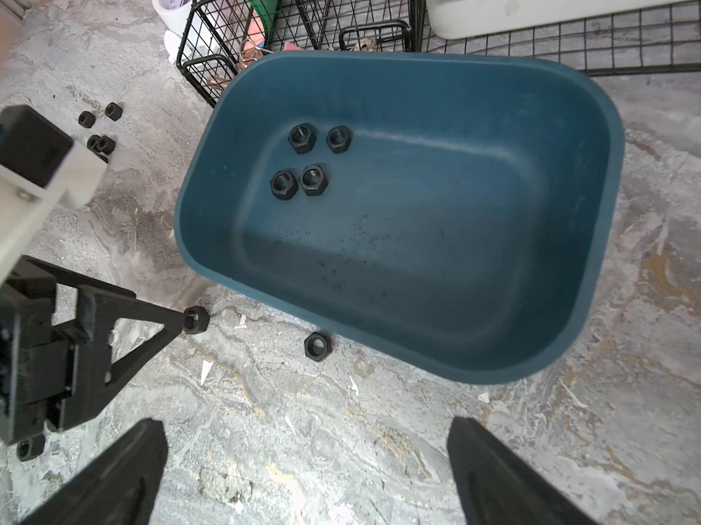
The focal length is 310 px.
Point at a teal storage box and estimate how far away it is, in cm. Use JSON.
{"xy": [508, 252], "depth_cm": 20.8}
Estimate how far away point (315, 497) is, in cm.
21.1
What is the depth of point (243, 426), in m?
0.240
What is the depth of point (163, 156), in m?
0.351
